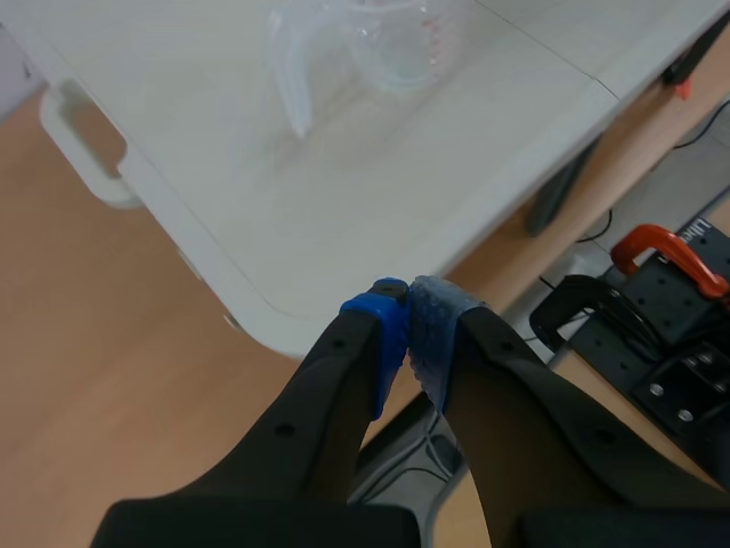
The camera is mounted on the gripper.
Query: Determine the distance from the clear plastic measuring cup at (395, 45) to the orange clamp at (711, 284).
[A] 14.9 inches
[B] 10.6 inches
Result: A
